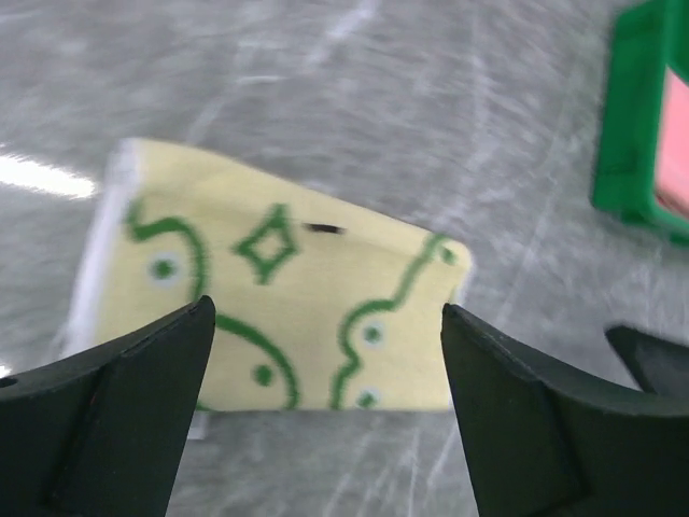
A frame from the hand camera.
- I want to know the distance between the gripper fingertips and the pale yellow frog towel at pixel <328, 290>.
[1] 23.8 centimeters
[2] 11.5 centimeters
[3] 5.6 centimeters
[4] 49.1 centimeters
- 2
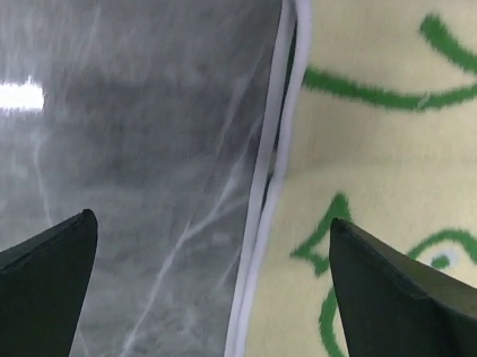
- I want to know the distance between the gripper fingertips and the frog towel at pixel <430, 120>.
[1] 5.9 centimeters
[2] 11.2 centimeters
- 2
